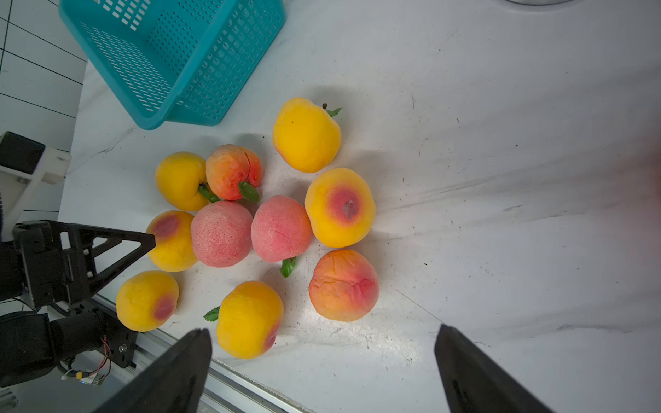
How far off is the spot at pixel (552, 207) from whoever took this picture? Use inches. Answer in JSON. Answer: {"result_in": 9.1}
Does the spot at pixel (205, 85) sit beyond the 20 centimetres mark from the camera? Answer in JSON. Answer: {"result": true}
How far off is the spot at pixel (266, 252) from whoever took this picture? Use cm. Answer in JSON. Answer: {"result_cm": 25.4}
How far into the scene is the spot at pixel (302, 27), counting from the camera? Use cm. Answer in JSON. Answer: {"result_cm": 33.5}
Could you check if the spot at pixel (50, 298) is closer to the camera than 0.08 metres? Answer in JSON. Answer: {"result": false}
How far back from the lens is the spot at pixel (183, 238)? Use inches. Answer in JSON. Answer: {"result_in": 12.2}
